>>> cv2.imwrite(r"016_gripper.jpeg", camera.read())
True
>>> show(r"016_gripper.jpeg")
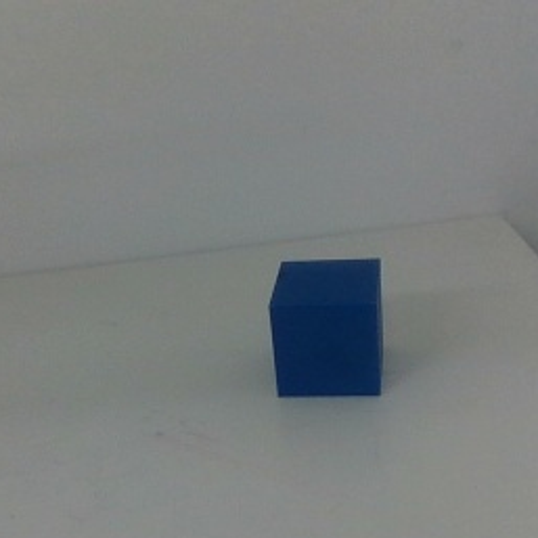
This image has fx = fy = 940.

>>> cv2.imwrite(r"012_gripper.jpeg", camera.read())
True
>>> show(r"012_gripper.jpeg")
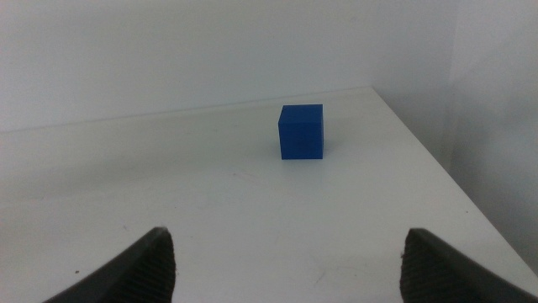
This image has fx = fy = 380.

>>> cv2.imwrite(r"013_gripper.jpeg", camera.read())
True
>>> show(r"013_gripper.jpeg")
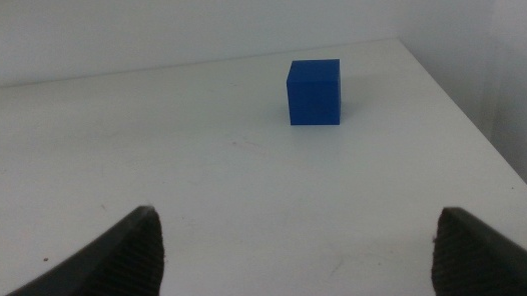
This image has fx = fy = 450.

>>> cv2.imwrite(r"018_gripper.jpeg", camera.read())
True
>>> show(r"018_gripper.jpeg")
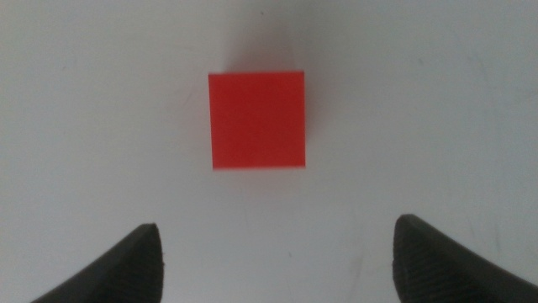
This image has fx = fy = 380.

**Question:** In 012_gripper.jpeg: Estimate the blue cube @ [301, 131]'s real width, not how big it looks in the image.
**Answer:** About 2.0 inches

